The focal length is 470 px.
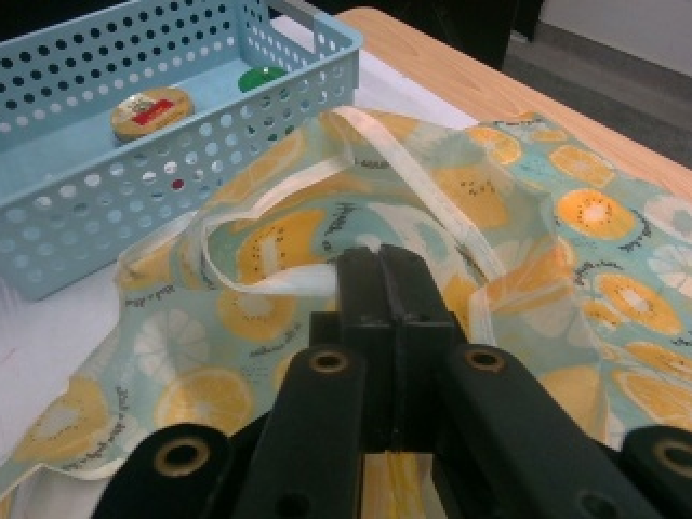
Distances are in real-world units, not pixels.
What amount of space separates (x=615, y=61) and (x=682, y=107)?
0.875 feet

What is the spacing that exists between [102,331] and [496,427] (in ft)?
0.942

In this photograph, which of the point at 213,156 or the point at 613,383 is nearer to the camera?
the point at 613,383

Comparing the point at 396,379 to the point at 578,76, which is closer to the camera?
the point at 396,379

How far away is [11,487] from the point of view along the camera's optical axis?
0.700ft

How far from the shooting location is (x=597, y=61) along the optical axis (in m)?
1.626

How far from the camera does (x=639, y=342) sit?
0.850 feet

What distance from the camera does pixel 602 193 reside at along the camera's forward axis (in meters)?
0.326

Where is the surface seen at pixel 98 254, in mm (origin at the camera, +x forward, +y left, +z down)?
(308, 165, -4)

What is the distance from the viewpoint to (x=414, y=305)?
8.6 cm

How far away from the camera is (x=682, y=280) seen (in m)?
0.284

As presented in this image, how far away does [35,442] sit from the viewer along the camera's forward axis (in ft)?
0.735

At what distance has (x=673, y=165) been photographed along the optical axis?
38.0 centimetres

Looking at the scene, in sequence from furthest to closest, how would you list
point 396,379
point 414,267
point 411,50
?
point 411,50
point 414,267
point 396,379

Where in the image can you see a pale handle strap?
[418,171]

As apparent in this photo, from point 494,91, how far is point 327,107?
0.663 feet

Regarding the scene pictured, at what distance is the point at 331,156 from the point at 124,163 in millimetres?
170

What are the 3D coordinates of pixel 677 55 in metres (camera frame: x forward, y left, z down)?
(1.430, -1.000, -0.616)
